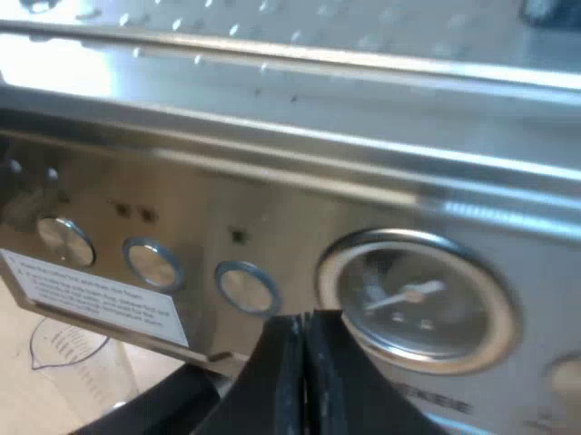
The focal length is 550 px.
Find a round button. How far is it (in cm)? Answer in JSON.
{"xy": [64, 237], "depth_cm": 16.7}
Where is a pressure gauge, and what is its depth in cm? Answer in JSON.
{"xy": [424, 307], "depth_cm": 13.2}
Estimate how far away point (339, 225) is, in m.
0.122
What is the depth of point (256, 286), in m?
0.148
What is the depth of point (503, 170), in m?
0.101
